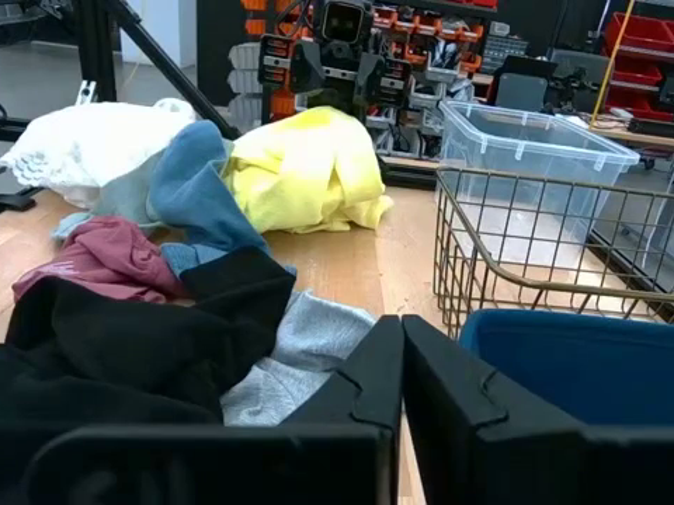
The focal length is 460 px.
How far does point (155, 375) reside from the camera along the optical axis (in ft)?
0.83

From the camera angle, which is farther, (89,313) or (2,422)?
(89,313)

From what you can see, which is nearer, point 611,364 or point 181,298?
point 611,364

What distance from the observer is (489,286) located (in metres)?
0.48

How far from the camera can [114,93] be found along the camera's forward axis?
0.70 metres

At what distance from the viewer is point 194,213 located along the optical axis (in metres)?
0.45

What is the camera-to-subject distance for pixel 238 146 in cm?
52.0

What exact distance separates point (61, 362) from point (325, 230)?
0.35 metres

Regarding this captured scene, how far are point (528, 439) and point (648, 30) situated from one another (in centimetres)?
534.2

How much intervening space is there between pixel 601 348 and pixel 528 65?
2355 mm

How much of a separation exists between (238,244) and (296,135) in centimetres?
13.8

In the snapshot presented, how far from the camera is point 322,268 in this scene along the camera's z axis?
479 mm

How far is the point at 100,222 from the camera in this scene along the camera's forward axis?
0.41 m

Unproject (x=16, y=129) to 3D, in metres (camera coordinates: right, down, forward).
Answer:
(-0.509, -0.195, 0.734)

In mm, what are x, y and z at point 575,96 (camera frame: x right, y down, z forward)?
(1446, -951, 2693)

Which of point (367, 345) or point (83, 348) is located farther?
point (83, 348)

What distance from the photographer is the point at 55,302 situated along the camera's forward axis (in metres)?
0.27
